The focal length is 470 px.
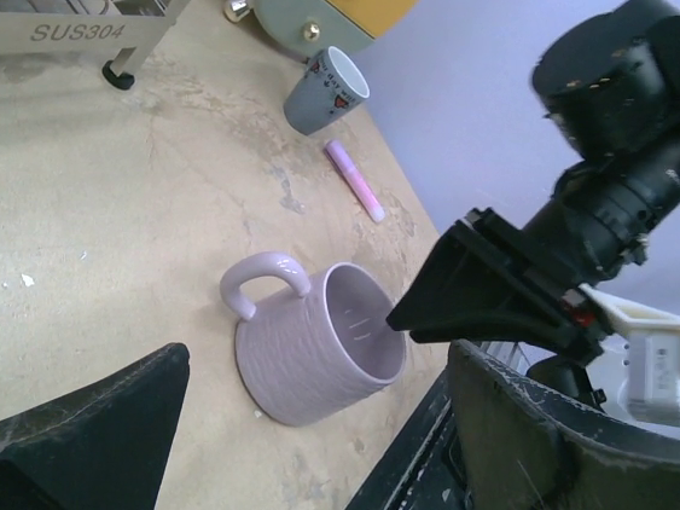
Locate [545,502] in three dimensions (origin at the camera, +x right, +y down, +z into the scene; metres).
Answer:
(0.035, 0.042, 0.078)

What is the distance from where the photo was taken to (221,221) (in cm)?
39.1

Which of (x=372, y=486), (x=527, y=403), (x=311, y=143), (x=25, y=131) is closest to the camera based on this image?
(x=527, y=403)

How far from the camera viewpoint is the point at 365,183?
1.983 feet

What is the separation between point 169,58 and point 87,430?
43.0cm

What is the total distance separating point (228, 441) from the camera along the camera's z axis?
0.974ft

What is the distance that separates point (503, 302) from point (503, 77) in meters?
0.579

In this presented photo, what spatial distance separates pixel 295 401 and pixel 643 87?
266 mm

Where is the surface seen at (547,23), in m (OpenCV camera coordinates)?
(0.305, -0.340, 0.694)

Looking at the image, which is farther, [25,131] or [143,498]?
[25,131]

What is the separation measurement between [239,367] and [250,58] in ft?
1.292

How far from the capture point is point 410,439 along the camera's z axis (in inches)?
17.73

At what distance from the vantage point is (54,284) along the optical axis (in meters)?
0.260

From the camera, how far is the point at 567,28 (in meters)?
0.684

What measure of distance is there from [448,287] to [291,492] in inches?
6.92

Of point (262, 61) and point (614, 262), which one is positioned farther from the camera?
point (262, 61)

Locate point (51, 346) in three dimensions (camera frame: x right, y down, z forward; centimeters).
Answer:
(-15.2, 4.8, 24.4)

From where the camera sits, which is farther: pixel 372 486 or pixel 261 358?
pixel 372 486

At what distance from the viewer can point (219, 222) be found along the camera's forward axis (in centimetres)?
38.7

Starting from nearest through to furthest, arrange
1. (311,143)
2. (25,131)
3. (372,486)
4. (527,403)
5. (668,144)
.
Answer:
1. (527,403)
2. (668,144)
3. (25,131)
4. (372,486)
5. (311,143)

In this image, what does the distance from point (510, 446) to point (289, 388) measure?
0.760ft

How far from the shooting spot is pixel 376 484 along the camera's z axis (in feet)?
1.258

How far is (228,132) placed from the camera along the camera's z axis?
459 mm
